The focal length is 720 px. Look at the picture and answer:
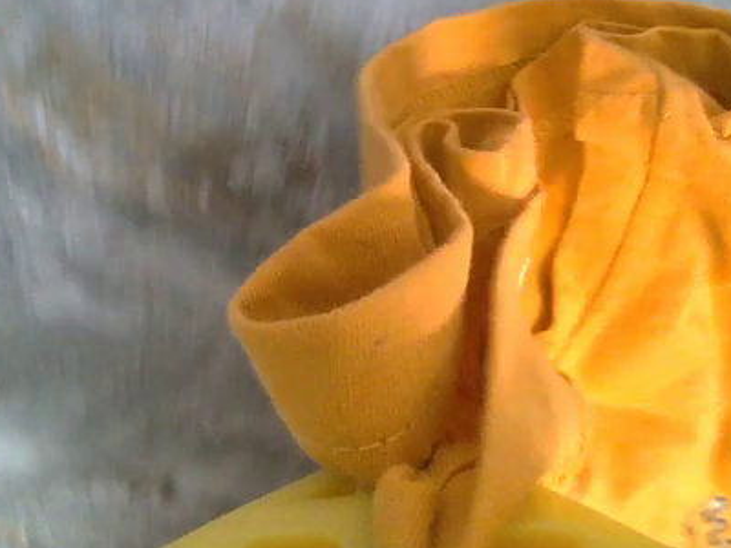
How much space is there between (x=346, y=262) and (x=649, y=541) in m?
0.047

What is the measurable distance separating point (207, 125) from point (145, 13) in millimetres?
32

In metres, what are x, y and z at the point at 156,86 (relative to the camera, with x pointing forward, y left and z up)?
(0.182, 0.053, 0.048)

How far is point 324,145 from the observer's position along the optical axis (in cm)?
20.5

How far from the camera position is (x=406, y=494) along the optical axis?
0.080 m

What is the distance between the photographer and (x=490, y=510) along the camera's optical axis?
73mm

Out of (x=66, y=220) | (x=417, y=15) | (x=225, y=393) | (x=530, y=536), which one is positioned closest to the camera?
(x=530, y=536)

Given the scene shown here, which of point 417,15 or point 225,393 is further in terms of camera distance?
point 417,15

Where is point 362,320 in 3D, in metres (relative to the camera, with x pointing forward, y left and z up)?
(0.076, 0.000, -0.005)

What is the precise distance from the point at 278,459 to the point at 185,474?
2.5 centimetres

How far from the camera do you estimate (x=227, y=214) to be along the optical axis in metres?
0.192

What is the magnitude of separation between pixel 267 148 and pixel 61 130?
0.052m

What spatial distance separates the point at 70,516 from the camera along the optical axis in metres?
0.176

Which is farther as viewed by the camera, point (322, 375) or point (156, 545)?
point (156, 545)

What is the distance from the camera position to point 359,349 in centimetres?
7.7

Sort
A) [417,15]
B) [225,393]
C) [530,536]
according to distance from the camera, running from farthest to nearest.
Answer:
[417,15]
[225,393]
[530,536]

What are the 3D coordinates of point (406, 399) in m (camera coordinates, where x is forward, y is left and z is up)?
(0.080, -0.005, -0.014)

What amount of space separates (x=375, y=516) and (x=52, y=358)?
0.410ft

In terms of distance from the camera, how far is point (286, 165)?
20.0cm

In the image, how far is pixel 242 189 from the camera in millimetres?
194

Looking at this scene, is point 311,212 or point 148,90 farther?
point 311,212

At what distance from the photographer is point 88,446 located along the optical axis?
0.178m
